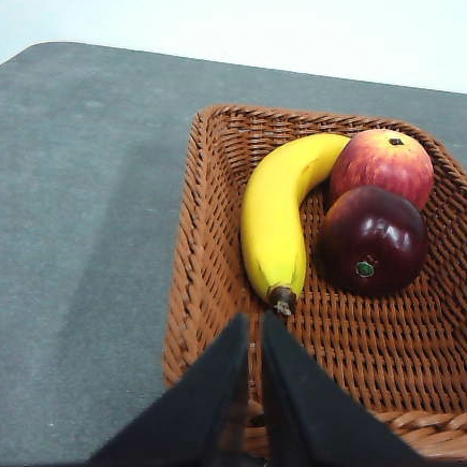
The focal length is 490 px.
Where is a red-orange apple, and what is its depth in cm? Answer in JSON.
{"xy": [383, 158], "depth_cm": 31.9}
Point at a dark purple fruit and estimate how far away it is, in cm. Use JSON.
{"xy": [374, 236], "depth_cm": 27.4}
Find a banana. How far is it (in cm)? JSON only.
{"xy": [272, 235], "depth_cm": 27.6}
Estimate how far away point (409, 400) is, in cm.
24.0
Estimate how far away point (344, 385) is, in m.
0.242
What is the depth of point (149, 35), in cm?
67.2
